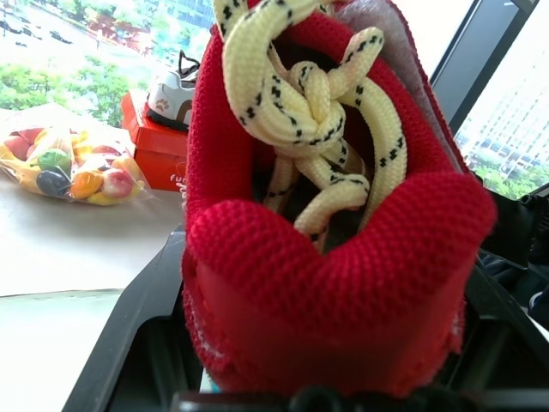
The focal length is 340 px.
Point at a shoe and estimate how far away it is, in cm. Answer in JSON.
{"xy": [326, 258], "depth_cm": 5.7}
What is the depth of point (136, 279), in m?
0.070
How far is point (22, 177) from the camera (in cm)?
35.5
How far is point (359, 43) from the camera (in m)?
0.062
